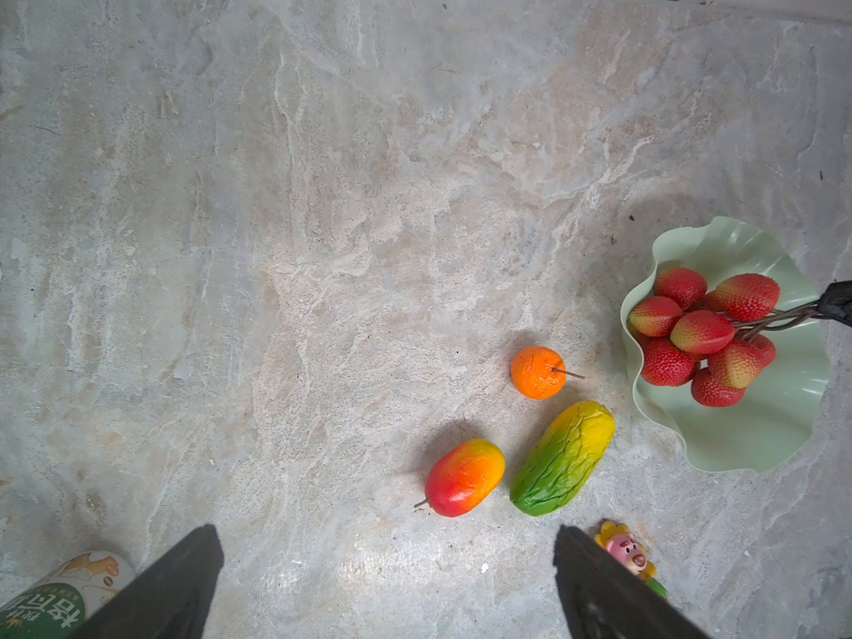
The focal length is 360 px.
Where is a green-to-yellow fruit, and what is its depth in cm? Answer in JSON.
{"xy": [558, 467], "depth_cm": 32.6}
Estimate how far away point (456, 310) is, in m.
0.357
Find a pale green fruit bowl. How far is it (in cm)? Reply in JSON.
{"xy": [753, 433], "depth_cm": 36.3}
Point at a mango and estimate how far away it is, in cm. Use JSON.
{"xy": [466, 475], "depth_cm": 31.4}
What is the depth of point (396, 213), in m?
0.352
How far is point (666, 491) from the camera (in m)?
0.389
